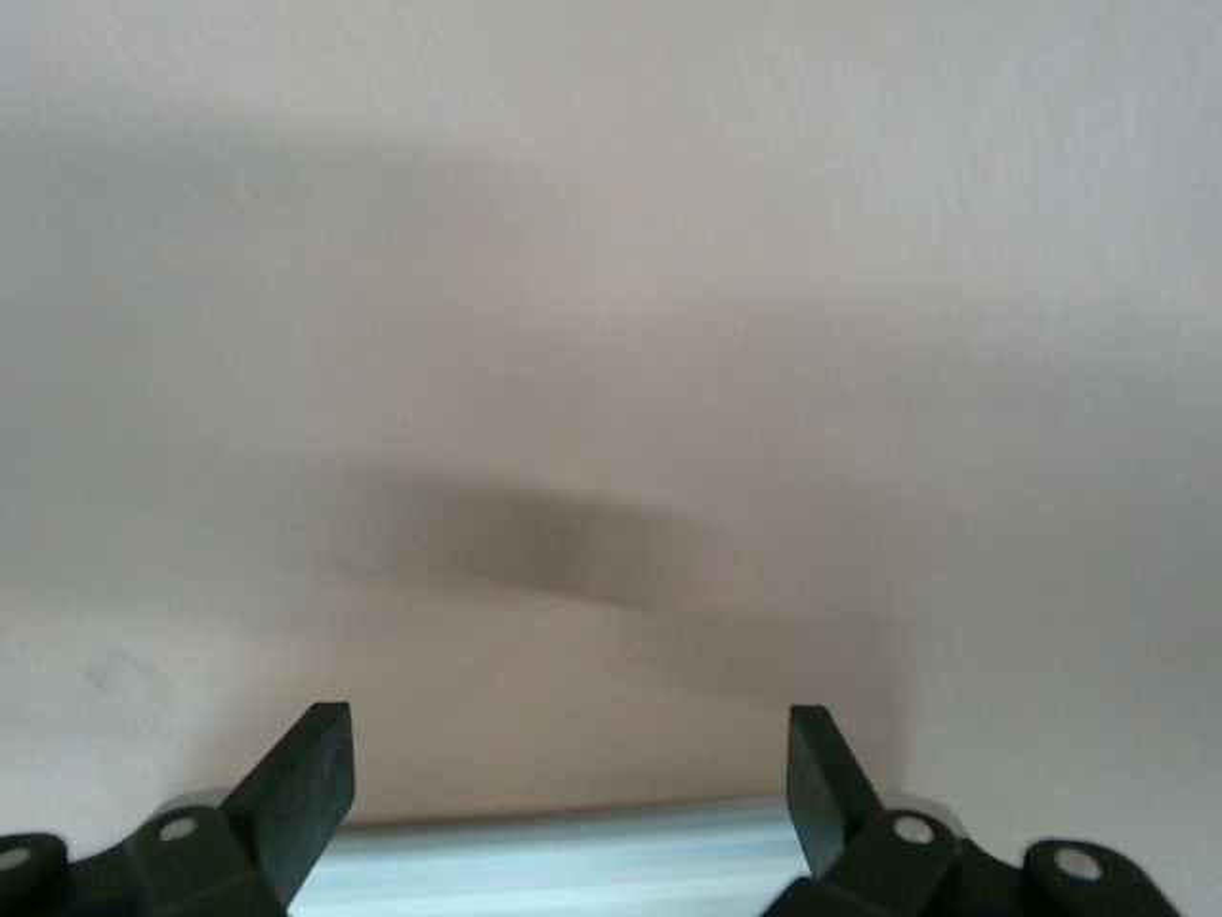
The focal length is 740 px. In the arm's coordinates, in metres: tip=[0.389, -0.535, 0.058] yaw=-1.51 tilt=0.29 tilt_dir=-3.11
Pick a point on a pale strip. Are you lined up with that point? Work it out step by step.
Pale strip: at (556, 866)
Where the gripper would land: (584, 593)
Offset right in the image ≈ -0.012 m
Offset up in the image ≈ -0.100 m
Image right, in the arm's axes = (cos(yaw), sin(yaw)) = (cos(-1.51), sin(-1.51)) = (0.061, -0.998)
Image up, in the arm's axes = (-sin(yaw), cos(yaw)) = (0.998, 0.061)
Move = offset right × image right + offset up × image up = -0.012 × (0.061, -0.998) + (-0.100) × (0.998, 0.061) = (-0.101, 0.006) m
Target = tip + move = (0.389, -0.535) + (-0.101, 0.006) = (0.288, -0.529) m
Distance to move = √((-0.101)² + 0.006²) = 0.101 m
Lined up (within 0.02 m)? 0.101 ≥ 0.02, so no
